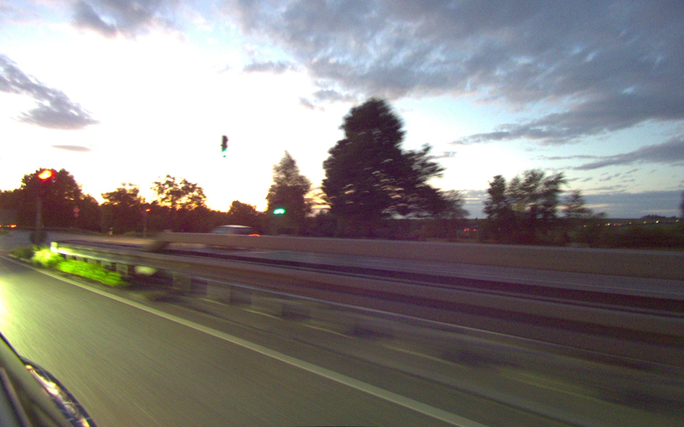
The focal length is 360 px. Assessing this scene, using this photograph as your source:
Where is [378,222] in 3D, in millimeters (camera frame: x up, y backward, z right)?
(-649, -24092, 2854)

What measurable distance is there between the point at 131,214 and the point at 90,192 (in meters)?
36.4

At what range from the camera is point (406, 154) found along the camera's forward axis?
30.1 m

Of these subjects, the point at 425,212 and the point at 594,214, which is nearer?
the point at 425,212

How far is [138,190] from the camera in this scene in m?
48.7

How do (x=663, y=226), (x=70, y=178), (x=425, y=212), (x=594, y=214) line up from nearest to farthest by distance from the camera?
(x=425, y=212), (x=663, y=226), (x=594, y=214), (x=70, y=178)

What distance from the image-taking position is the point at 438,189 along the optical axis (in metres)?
26.5

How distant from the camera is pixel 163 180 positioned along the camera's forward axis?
228 ft

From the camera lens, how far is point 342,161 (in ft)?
86.1

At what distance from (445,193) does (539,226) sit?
4591 centimetres

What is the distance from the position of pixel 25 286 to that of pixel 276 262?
7.35 metres

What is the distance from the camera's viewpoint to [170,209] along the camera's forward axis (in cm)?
6984

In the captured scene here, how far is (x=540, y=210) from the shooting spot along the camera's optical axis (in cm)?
6378

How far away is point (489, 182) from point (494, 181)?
3.63ft

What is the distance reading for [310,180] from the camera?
103ft

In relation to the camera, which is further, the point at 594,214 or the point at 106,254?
the point at 594,214

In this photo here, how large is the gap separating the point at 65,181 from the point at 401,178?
2865 inches

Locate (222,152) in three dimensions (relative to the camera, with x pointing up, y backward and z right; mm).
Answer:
(3400, -20632, -6623)

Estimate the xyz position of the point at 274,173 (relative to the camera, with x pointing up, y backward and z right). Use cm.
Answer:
(318, -3019, -532)

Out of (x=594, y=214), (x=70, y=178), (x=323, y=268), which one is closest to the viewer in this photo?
(x=323, y=268)

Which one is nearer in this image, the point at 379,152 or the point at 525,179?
the point at 379,152

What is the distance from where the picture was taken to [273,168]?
29.8 metres

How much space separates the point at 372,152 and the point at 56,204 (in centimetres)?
7018
